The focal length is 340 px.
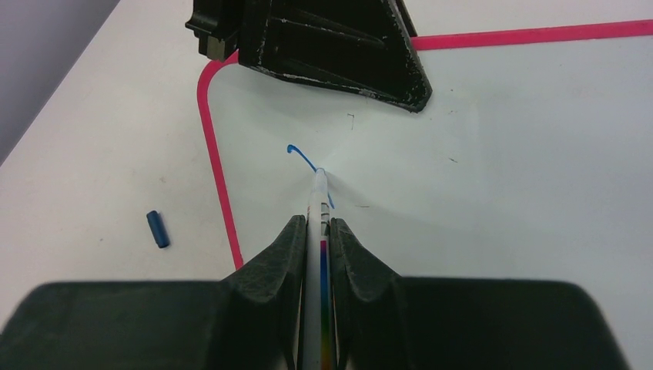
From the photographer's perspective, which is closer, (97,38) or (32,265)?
(32,265)

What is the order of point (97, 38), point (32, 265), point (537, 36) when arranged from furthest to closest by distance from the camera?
point (97, 38) → point (32, 265) → point (537, 36)

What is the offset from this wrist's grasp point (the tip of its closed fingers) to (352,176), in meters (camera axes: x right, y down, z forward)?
(0.018, -0.023, 0.034)

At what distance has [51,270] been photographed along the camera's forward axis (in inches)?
15.19

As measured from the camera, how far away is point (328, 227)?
0.13 meters

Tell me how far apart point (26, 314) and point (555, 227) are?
21.0 cm

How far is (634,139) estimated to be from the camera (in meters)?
0.15

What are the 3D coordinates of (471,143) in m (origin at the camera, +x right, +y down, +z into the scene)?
(0.074, -0.020, 0.166)

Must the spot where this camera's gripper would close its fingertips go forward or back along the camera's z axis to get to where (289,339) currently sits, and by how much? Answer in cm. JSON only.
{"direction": "back", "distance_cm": 8.2}

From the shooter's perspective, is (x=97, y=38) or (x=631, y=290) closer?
(x=631, y=290)

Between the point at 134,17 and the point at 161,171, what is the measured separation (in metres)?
0.24

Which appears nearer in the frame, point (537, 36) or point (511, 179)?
point (537, 36)

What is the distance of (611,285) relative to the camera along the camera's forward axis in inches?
7.10

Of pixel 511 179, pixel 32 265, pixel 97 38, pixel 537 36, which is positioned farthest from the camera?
pixel 97 38

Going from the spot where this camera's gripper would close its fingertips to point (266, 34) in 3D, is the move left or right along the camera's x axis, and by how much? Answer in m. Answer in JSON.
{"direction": "left", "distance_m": 0.020}

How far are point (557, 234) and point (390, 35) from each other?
13.8 cm

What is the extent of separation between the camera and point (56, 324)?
0.03 m

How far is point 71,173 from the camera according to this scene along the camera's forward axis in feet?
1.36

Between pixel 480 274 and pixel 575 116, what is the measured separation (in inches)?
3.78

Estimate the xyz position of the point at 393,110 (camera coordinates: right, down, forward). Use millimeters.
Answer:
(34, -36, 165)

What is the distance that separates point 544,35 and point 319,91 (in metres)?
0.10

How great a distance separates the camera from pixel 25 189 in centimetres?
42.1

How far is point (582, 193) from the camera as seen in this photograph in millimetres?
167

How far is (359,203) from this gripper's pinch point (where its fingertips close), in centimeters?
4.7

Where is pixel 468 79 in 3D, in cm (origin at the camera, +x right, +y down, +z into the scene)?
(6.7, -4.9, 15.4)

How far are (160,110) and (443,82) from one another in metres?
0.36

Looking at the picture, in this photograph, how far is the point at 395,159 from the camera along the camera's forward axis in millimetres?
175
